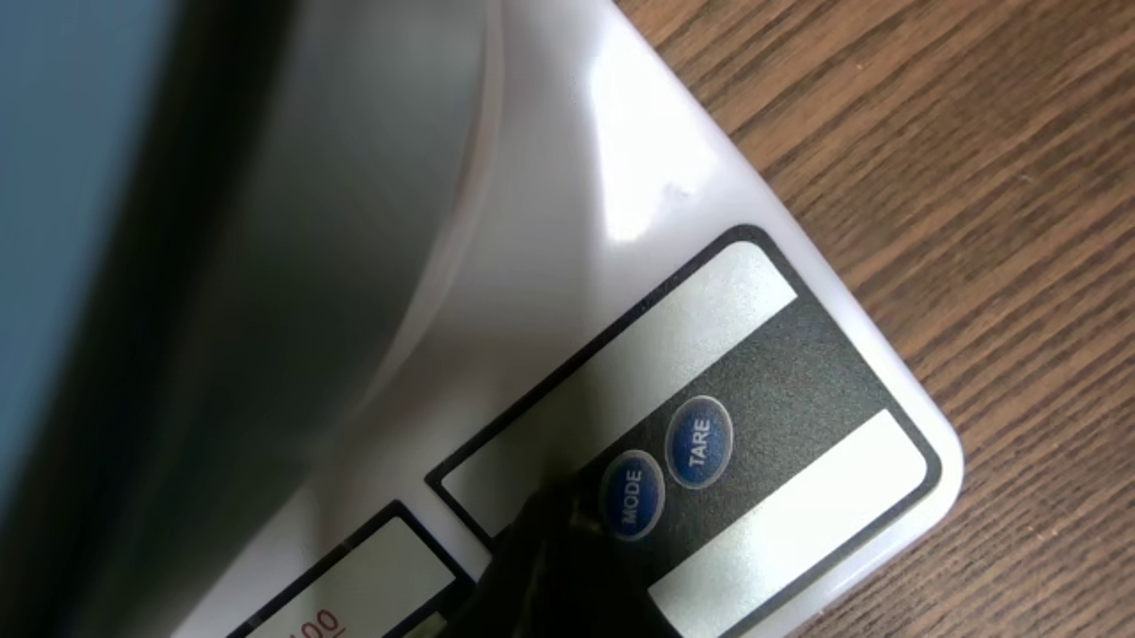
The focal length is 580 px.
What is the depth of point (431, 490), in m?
0.095
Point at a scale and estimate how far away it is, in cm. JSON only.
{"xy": [641, 351], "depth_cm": 9.2}
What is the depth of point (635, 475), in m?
0.094
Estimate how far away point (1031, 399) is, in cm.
10.6
